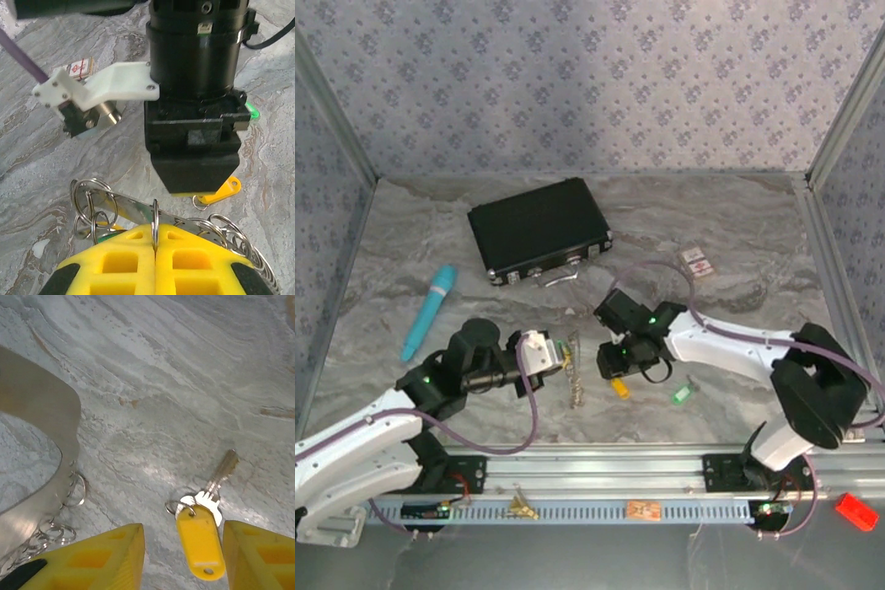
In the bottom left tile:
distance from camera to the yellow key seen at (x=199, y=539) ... 0.135 m.
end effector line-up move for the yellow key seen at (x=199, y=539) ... Right: 0.009 m, then down: 0.035 m.
